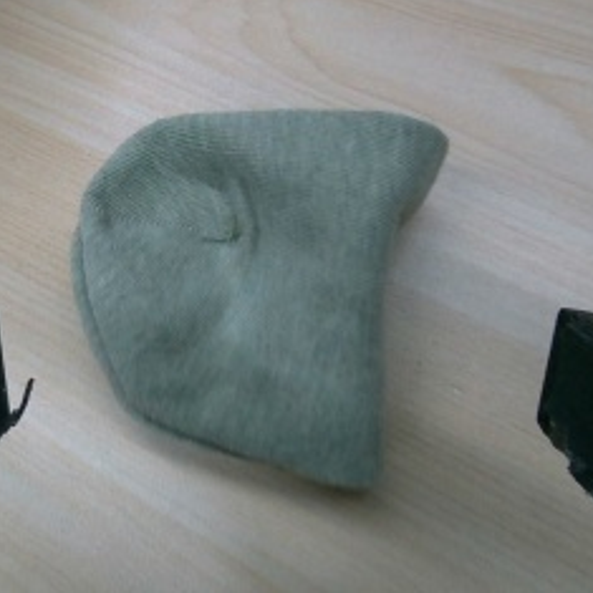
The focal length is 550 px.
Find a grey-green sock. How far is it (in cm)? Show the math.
Location: (251, 283)
Edge pixels: (208, 442), (278, 111)
Span in the image = sqrt((278 - 208)**2 + (442 - 111)**2) = 338 px
Real span ~ 7.8 cm
Depth = focal length * real span / span in the image = 550 * 7.8 / 338 = 12.7 cm
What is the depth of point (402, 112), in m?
0.154
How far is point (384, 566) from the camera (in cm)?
13.0
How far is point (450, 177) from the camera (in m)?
0.147
